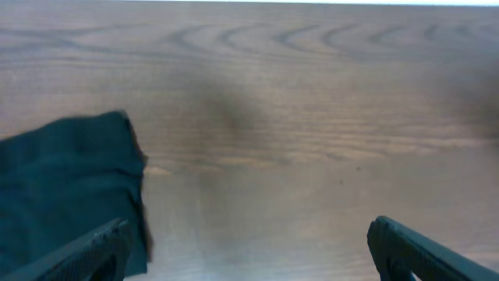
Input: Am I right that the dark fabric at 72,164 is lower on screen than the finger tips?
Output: no
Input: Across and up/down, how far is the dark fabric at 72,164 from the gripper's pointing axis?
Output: 8.8 in to the left; 3.6 in down
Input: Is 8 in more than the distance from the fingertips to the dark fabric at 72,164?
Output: no
